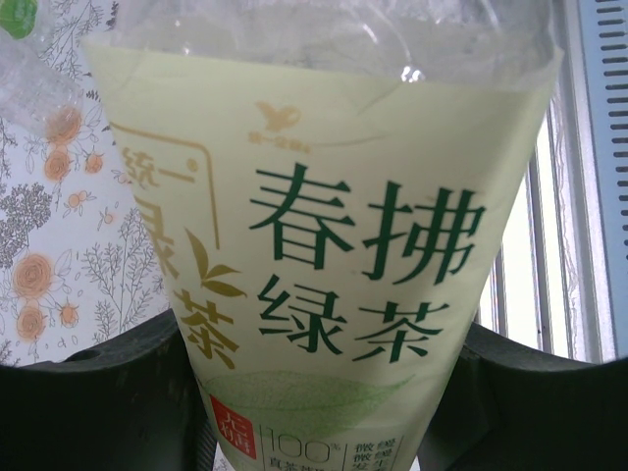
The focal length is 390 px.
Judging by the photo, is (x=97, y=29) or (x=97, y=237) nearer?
(x=97, y=237)

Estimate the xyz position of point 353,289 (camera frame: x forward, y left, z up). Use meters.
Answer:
(0.054, -0.006, -0.008)

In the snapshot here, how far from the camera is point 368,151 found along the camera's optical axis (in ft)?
0.14

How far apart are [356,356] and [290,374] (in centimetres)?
1.2

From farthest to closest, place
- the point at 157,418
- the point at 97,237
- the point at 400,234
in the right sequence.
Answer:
1. the point at 97,237
2. the point at 157,418
3. the point at 400,234

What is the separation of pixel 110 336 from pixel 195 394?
26.8 centimetres

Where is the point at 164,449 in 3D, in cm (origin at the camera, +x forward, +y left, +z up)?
(8.2, 3.1, -4.6)

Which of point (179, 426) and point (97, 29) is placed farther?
point (97, 29)

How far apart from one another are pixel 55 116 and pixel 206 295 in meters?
0.41

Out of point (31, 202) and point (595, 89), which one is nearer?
point (595, 89)

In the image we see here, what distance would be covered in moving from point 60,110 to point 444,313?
0.44 metres

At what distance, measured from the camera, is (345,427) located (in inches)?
2.78

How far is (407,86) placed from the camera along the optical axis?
0.132 ft

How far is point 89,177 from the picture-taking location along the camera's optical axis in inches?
14.03

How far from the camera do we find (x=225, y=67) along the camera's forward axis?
43mm

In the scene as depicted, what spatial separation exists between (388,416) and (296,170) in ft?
0.17

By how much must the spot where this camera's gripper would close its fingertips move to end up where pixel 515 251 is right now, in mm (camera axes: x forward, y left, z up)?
(136, -152, 7)

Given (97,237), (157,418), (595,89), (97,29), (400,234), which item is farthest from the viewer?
(97,29)

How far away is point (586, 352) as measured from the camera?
0.872 ft

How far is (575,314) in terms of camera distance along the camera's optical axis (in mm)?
271

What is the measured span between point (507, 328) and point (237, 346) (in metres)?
0.27

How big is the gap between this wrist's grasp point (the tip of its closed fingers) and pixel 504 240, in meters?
0.20

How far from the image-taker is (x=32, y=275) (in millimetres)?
347

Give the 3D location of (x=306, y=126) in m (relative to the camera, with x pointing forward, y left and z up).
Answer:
(0.044, 0.000, 0.013)

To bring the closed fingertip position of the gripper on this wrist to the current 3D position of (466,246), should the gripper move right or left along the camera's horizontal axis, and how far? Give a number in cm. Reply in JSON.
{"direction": "right", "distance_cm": 2.0}

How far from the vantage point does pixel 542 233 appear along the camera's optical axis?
11.20 inches

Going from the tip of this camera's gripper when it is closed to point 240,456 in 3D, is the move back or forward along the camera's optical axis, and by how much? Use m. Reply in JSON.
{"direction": "back", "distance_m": 0.062}
